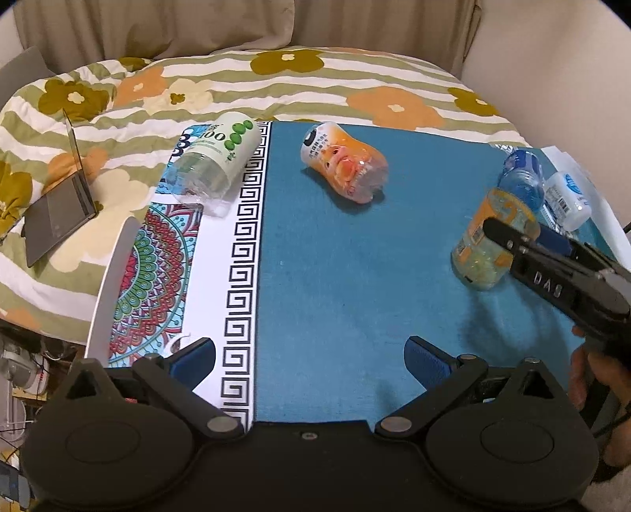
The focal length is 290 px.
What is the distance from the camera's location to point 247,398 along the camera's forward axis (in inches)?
8.00

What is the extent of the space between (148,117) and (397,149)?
73.6 centimetres

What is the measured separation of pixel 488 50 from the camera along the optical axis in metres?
0.867

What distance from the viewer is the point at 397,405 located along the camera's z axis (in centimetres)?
20.5

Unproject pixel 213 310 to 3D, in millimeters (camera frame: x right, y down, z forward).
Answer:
(-81, 32, 237)

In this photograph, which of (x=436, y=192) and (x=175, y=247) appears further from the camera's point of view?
(x=436, y=192)

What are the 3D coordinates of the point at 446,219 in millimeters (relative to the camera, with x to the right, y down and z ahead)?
(152, -59, 302)

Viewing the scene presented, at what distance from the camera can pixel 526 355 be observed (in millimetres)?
226

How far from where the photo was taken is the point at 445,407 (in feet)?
0.215

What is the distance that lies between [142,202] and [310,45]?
3.726ft

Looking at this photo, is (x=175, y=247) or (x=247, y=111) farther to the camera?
(x=247, y=111)

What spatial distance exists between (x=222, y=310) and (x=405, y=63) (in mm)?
1239

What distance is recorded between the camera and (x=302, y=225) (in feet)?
0.937

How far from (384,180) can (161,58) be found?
150.1cm

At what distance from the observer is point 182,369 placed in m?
0.106

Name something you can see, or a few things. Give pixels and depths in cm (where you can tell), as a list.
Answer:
- teal cloth mat [335, 276]: 26.0 cm
- grey open laptop [59, 205]
- green-striped floral quilt [276, 83]: 78.8 cm
- orange printed label [343, 166]: 26.2 cm

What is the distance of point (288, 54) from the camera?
88.0cm

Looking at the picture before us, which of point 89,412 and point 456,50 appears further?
point 456,50
